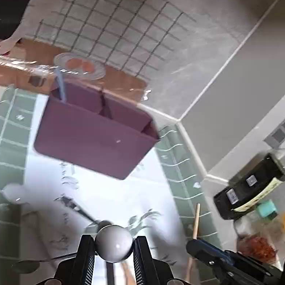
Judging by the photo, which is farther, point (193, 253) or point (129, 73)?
point (129, 73)

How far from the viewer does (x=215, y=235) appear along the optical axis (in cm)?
42.7

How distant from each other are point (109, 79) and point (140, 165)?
0.211 metres

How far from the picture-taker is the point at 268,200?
19.44 inches

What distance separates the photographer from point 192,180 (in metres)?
0.513

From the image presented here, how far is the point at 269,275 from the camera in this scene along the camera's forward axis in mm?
203

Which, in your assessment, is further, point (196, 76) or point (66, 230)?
point (196, 76)

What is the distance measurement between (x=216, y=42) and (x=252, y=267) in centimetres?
48.4

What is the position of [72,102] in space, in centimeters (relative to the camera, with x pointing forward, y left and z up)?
(37.2, 11.9, 7.2)

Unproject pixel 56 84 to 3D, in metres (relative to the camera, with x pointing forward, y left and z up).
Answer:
(0.327, 0.130, 0.096)

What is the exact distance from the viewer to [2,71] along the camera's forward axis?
39.3 cm

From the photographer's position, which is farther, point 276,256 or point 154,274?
point 276,256

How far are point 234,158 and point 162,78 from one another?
0.255 metres

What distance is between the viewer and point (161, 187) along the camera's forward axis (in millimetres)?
468

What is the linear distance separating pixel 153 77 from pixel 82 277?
0.506m

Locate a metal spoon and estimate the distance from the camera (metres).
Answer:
(113, 242), 0.115 metres

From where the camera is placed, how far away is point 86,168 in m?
0.379

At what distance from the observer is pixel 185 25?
0.452m
